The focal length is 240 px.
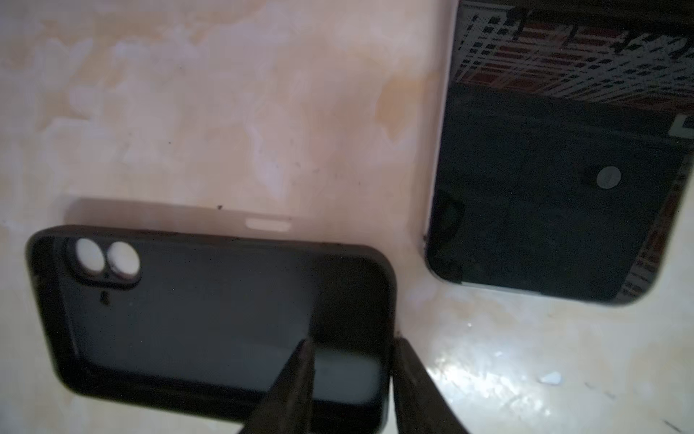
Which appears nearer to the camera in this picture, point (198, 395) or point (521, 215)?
point (521, 215)

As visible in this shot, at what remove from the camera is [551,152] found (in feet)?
0.242

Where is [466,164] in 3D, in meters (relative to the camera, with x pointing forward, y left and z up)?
(0.077, -0.036, 0.015)

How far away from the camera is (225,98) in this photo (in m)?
0.091

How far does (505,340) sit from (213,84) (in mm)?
141

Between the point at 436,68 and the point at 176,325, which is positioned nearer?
the point at 436,68

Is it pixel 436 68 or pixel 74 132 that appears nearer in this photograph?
pixel 436 68

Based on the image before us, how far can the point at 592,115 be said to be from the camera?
0.237 ft

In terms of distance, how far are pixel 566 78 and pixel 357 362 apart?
113mm

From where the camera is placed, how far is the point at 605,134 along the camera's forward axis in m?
0.072

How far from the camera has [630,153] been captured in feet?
0.235

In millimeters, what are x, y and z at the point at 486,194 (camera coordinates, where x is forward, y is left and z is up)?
(77, -43, 6)

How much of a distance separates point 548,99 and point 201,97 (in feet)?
0.388

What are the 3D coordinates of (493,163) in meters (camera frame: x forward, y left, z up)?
(0.076, -0.044, 0.015)

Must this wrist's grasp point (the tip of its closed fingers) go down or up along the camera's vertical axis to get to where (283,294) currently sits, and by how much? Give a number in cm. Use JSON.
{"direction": "up", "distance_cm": 2.2}

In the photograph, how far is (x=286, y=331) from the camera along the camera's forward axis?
0.098m

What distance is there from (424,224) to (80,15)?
15.1 cm

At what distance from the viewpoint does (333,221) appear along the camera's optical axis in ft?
0.305

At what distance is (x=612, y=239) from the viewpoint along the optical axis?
0.248ft

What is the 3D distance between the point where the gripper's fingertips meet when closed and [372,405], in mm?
23

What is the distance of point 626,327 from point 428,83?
0.343 ft

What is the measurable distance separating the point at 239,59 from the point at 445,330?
0.400 feet

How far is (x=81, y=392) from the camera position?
0.110 metres

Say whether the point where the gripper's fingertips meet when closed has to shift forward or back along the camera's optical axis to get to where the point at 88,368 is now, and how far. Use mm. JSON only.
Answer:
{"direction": "forward", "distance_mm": 20}

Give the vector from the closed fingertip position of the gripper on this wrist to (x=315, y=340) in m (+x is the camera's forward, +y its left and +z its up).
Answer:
(0.003, 0.013, 0.004)
